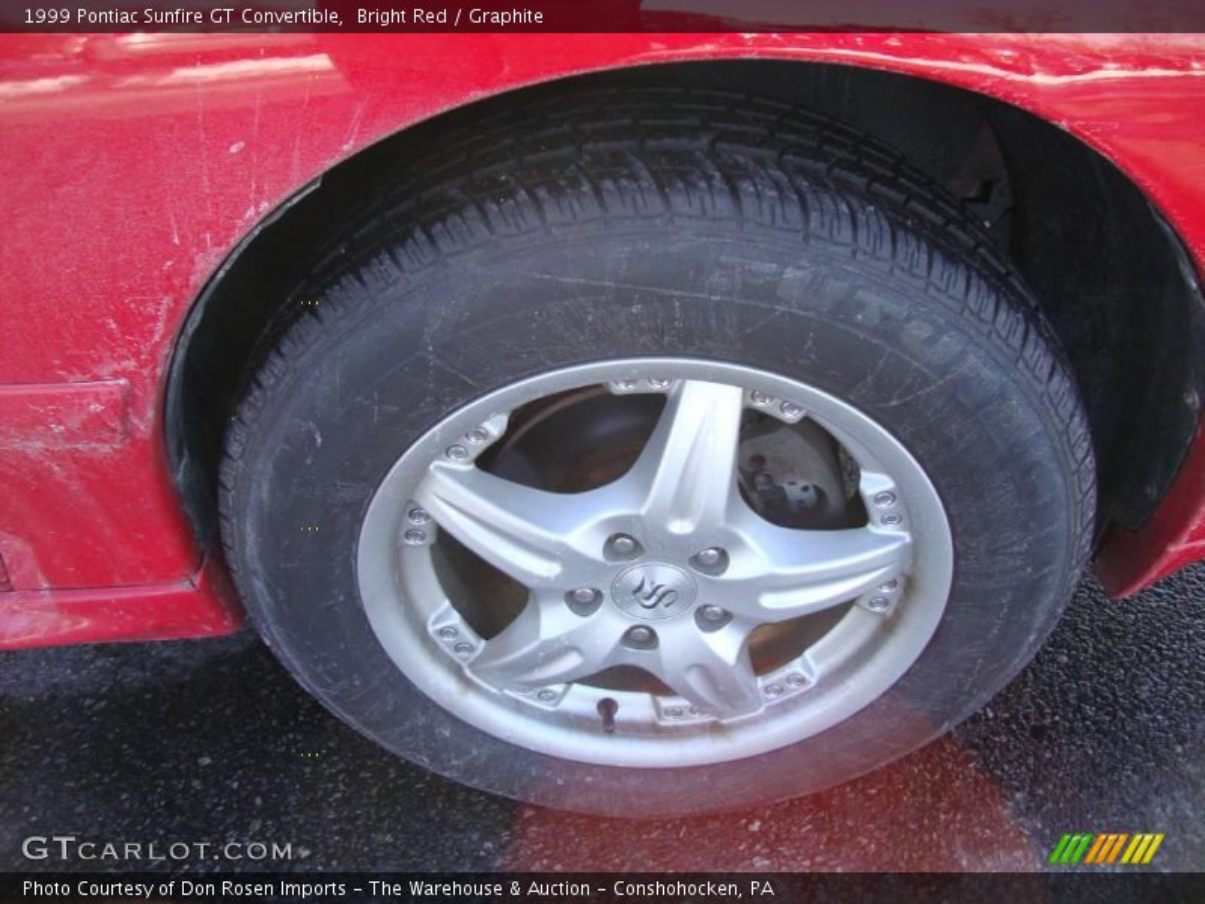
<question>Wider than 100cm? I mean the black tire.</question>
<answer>Nope.</answer>
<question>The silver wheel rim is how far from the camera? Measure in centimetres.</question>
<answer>The camera is 126cm from the silver wheel rim.</answer>
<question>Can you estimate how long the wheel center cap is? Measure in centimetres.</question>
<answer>It's 6cm long.</answer>
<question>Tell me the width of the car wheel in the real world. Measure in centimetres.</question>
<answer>I'd estimate 62cm.</answer>
